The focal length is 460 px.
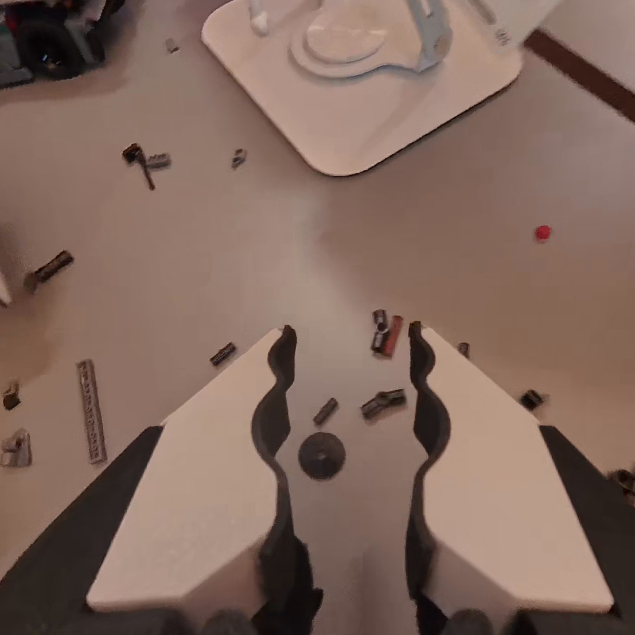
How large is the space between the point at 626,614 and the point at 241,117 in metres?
0.38

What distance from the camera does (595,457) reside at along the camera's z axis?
202mm

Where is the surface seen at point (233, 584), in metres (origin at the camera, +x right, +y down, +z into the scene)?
(-0.012, 0.039, 0.063)

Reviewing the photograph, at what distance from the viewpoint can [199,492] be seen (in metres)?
0.08

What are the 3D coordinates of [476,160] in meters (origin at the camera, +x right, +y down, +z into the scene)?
(0.105, -0.099, 0.304)

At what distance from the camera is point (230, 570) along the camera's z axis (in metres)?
0.06

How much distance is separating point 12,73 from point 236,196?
245mm

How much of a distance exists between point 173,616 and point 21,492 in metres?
0.25

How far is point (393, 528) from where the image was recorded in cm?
20.6

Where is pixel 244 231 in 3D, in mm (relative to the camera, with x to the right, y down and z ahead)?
(-44, -53, 314)

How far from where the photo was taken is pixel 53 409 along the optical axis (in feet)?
0.91

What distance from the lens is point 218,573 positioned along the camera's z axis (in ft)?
0.20

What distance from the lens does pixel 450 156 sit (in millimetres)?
310

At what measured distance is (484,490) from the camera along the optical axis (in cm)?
7.3

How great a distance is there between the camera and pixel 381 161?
0.32 metres
